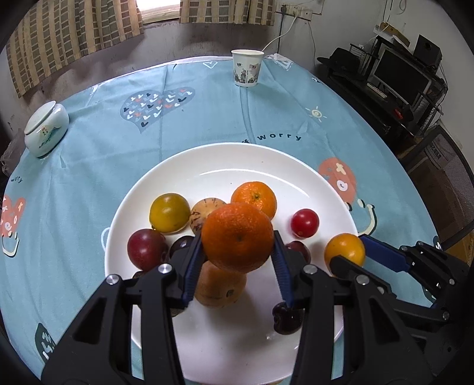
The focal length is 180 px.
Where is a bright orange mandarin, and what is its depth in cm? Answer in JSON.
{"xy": [237, 241], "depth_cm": 9.6}
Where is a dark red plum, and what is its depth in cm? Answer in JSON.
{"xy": [147, 249], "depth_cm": 13.4}
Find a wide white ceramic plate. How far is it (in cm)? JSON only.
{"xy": [237, 160], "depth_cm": 21.7}
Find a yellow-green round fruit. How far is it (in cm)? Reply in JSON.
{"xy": [169, 212], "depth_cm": 15.5}
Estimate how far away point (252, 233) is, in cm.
9.9
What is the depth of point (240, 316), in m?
0.140
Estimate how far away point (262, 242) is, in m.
0.100
